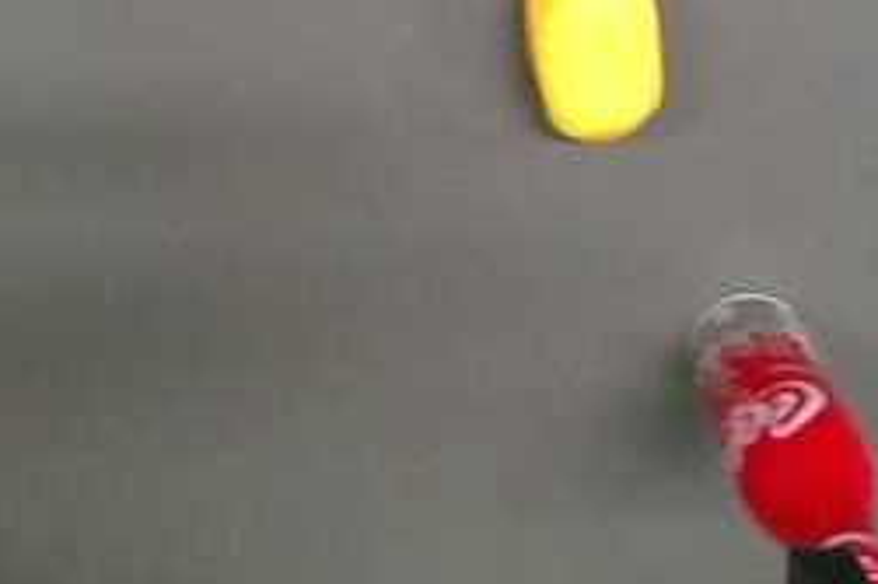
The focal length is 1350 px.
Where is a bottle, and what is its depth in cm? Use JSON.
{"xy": [802, 459], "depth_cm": 47.9}
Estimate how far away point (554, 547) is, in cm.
63.4
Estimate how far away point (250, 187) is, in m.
0.577
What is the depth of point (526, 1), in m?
0.558
